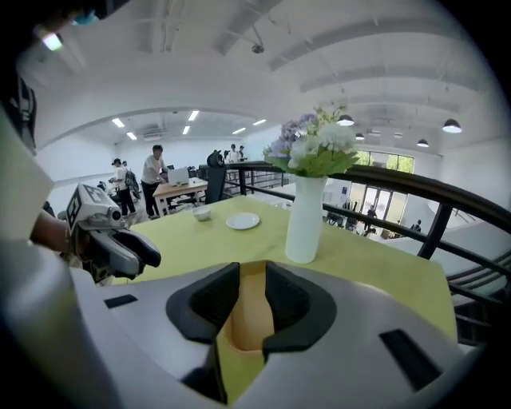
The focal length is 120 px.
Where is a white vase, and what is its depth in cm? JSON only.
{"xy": [304, 228], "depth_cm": 27.8}
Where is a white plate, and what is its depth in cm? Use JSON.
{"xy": [240, 220], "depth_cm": 55.5}
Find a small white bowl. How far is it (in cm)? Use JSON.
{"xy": [203, 213], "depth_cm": 56.1}
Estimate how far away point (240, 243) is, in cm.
41.1
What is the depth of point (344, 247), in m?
0.341
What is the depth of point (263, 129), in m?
4.791
